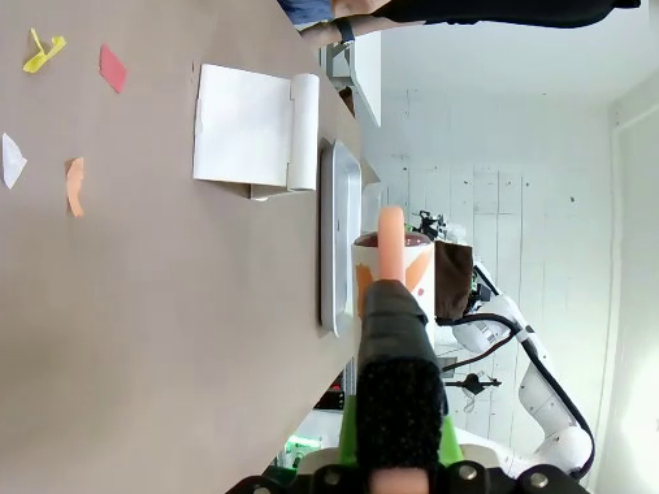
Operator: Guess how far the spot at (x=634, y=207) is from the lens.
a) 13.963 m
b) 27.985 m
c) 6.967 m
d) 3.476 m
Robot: d
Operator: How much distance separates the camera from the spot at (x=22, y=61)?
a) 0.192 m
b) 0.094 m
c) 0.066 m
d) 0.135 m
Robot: a
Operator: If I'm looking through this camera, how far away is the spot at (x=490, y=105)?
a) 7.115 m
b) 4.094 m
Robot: b
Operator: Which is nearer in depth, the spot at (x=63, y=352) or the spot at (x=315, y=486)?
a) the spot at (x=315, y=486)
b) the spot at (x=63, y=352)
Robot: a
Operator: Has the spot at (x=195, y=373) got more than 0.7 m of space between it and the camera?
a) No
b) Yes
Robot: a
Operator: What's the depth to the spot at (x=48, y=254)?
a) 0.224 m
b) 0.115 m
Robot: a
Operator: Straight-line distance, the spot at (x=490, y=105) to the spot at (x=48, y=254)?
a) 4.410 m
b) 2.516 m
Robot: a
